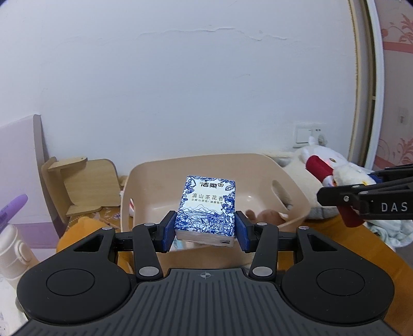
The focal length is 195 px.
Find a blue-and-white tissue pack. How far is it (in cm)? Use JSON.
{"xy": [206, 209], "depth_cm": 14.1}
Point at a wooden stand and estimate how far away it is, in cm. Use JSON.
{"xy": [77, 186], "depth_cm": 44.8}
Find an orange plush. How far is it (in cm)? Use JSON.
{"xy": [77, 233], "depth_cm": 24.4}
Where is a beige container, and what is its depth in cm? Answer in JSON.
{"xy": [294, 191], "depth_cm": 33.3}
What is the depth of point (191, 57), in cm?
44.4
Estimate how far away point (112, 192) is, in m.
0.46
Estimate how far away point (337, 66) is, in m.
0.56
